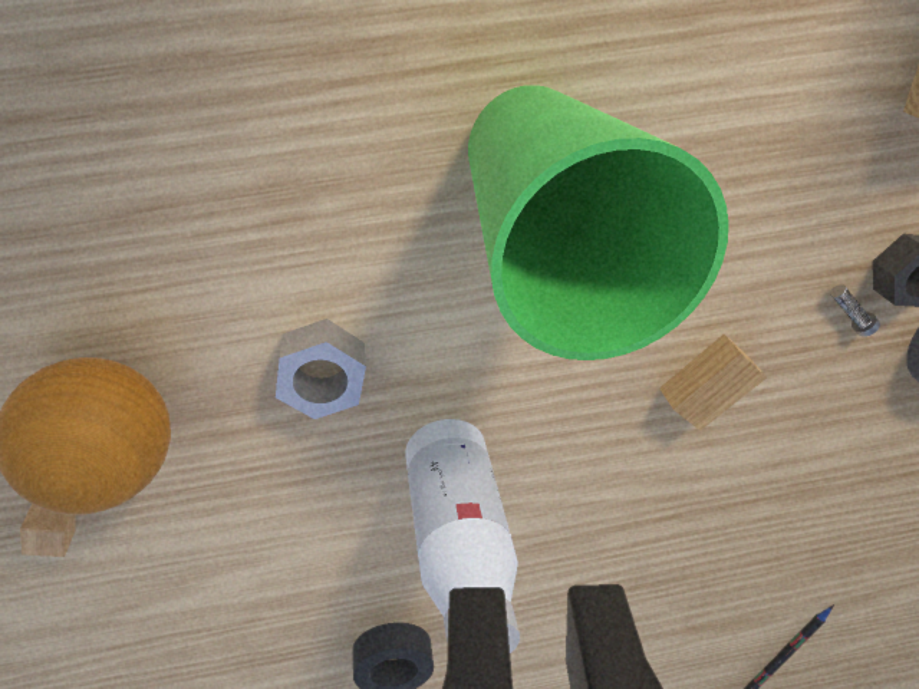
### In gripper-forward terms, how far away is the cup from the tips? Round it.
roughly 0.18 metres

### how much distance between gripper fingers and the nut at pixel (896, 272)
Round it.
roughly 0.31 metres

### Give me the side offset to the nut at pixel (320, 389), measured from the fingertips. Round it.
0.08 metres to the left

